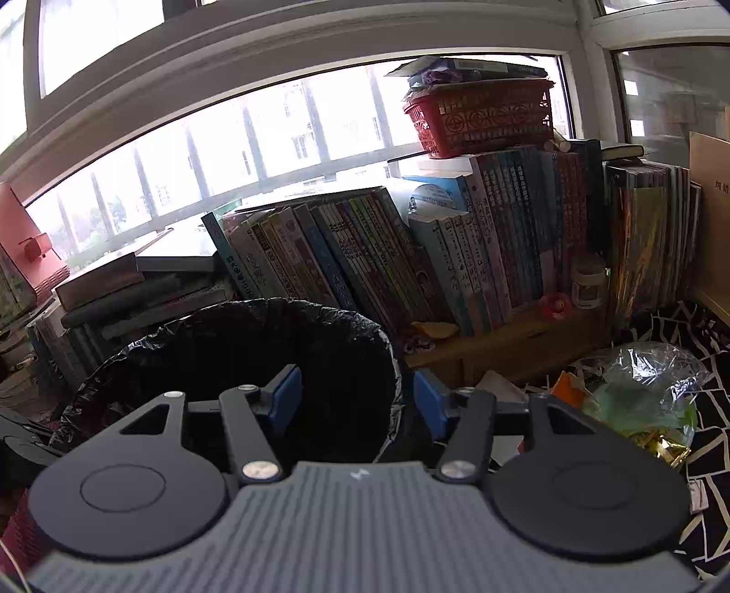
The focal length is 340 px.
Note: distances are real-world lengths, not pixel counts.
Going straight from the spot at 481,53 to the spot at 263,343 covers 57.9 centimeters.
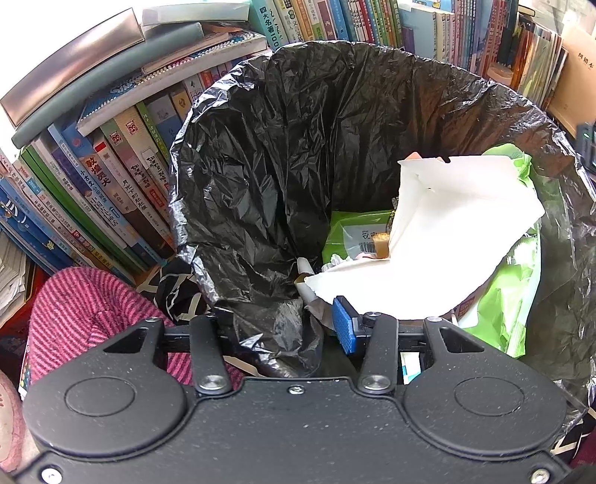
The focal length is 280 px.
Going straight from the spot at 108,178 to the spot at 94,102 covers 8.4 centimeters.
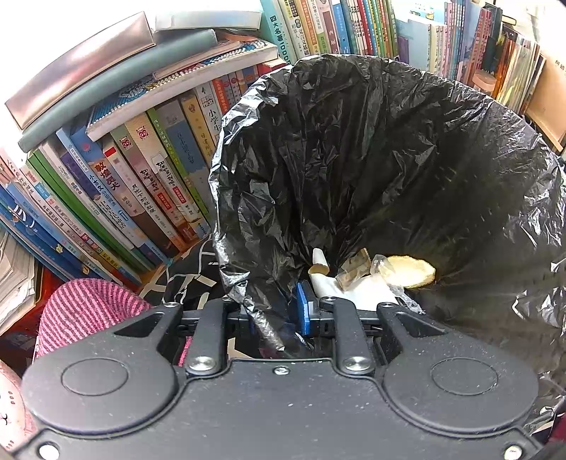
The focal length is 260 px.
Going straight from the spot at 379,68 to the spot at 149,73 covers 20.9 centimeters.
